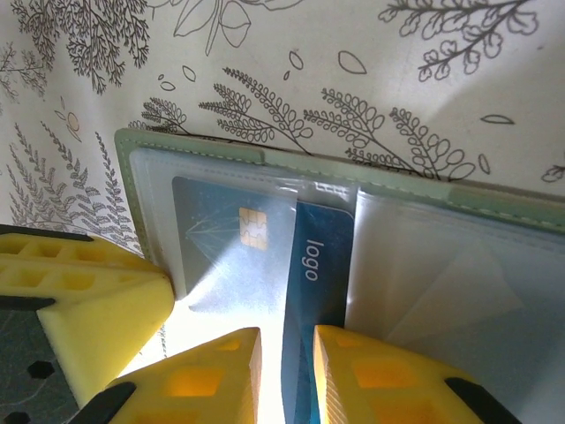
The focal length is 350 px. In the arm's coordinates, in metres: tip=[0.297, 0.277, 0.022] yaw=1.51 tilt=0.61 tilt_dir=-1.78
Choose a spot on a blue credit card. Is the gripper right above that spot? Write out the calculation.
Blue credit card: pixel (320, 260)
Where the gripper would land: (297, 334)
Error right in the picture ~ 0.005 m
Error up in the picture ~ 0.025 m
Picture right, in the arm's axes = (cos(yaw), sin(yaw)) = (cos(1.51), sin(1.51)) = (0.061, 0.998)
Picture up, in the arm's axes = (-sin(yaw), cos(yaw)) = (-0.998, 0.061)
Move = error right * picture right + error up * picture up = 0.005 * (0.061, 0.998) + 0.025 * (-0.998, 0.061) = (-0.025, 0.007) m
Target = tip + move = (0.297, 0.277) + (-0.025, 0.007) = (0.272, 0.284) m
Length of the move = sqrt((-0.025)**2 + 0.007**2) = 0.026 m
Lined up (within 0.02 m)? 0.026 >= 0.02, so no
